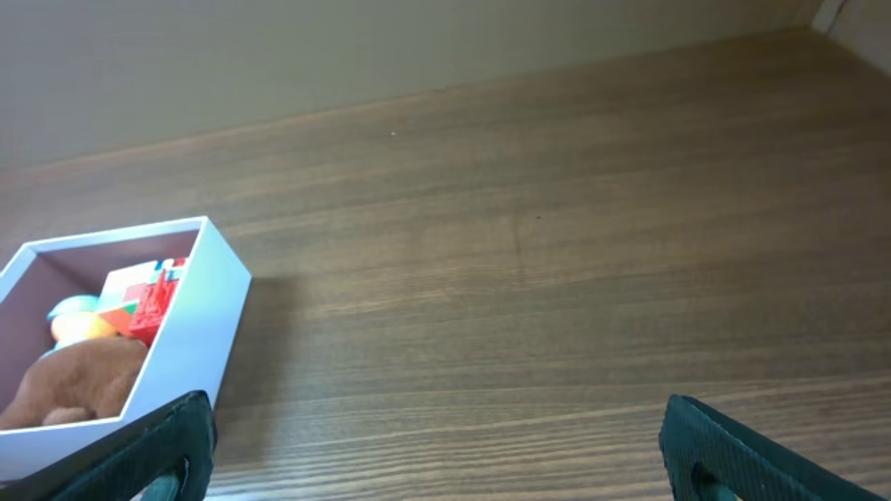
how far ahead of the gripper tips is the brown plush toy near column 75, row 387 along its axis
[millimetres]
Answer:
196
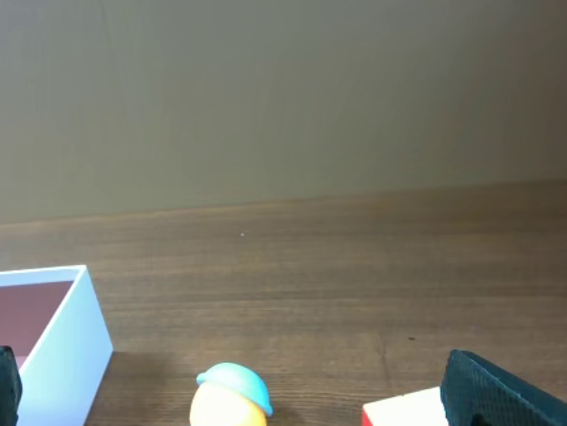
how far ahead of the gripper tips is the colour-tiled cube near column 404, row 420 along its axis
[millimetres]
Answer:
90
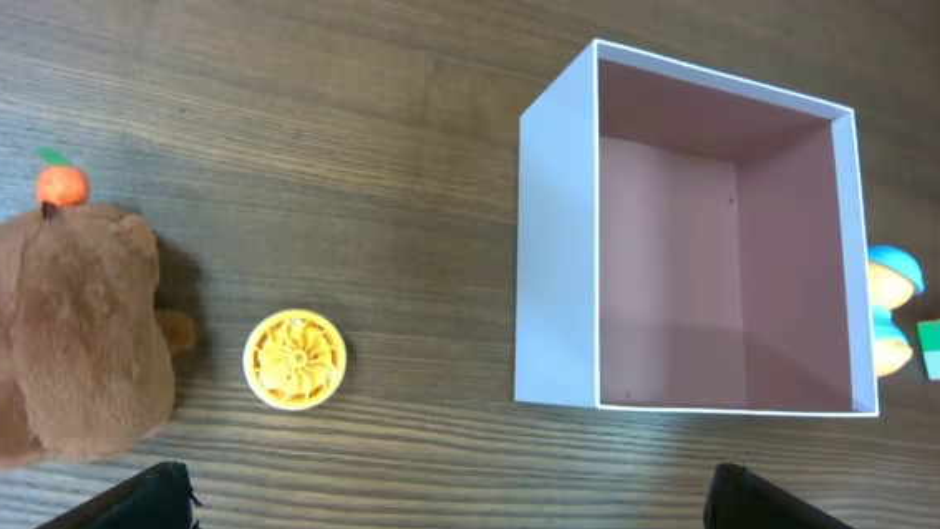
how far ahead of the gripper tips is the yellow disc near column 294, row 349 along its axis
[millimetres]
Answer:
163
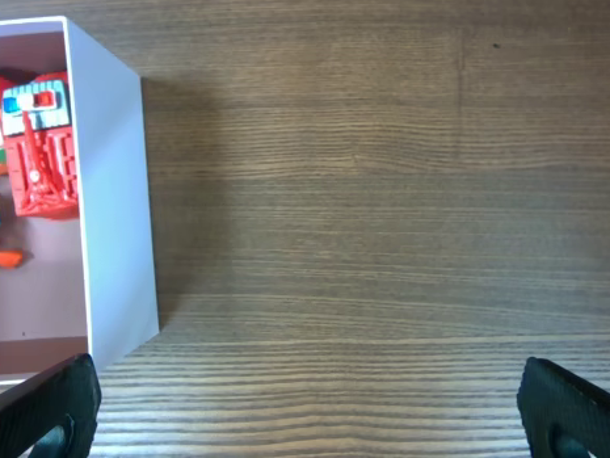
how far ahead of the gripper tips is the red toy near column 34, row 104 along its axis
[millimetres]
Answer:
172
